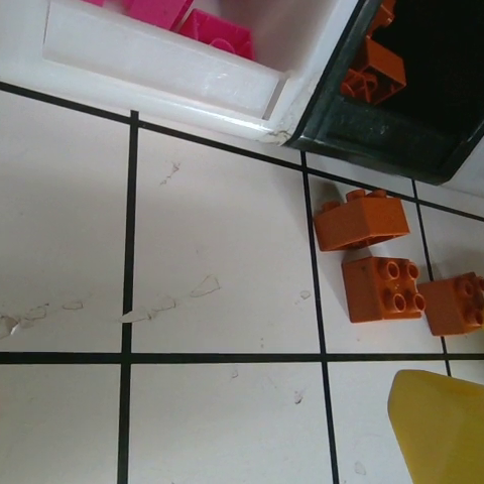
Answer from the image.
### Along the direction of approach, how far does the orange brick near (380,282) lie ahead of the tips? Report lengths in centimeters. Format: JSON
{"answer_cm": 9.9}

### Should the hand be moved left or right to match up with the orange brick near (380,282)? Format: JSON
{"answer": "right"}

